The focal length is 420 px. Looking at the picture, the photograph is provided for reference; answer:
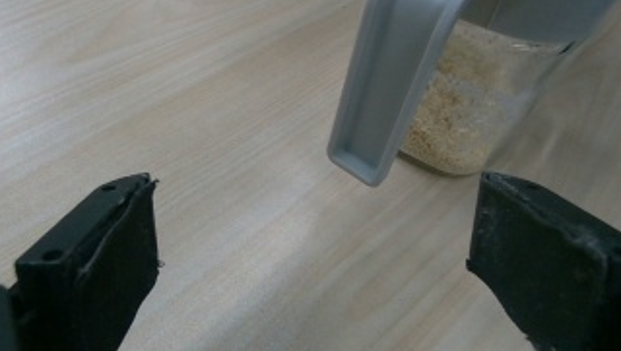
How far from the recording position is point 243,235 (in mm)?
153

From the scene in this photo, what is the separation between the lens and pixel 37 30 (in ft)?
0.685

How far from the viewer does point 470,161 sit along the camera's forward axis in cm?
17.1

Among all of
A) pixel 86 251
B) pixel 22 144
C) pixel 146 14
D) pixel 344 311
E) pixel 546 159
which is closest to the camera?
pixel 86 251

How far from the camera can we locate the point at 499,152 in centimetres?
19.1

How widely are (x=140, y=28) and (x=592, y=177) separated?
0.753 ft

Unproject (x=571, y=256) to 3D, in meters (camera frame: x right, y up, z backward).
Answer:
(0.043, -0.013, -0.072)

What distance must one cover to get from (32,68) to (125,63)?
0.043 metres

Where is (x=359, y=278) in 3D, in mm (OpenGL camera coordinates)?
(17, -36, -149)

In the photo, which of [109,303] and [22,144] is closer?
[109,303]

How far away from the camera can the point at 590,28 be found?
129 millimetres

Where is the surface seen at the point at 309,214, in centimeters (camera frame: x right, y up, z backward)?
(-0.1, -1.5, -16.1)

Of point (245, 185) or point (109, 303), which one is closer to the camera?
point (109, 303)

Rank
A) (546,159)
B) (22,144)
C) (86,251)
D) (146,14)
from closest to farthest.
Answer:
(86,251) < (22,144) < (546,159) < (146,14)

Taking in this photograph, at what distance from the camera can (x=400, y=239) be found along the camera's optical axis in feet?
0.523

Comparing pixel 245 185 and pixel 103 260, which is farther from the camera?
pixel 245 185

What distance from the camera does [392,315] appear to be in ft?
0.466

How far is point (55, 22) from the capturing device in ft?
0.702

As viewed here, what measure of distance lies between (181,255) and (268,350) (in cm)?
4.4

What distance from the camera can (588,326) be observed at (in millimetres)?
69

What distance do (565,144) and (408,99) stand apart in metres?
0.121

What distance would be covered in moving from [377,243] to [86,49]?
0.170m

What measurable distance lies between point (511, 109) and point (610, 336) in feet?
0.327
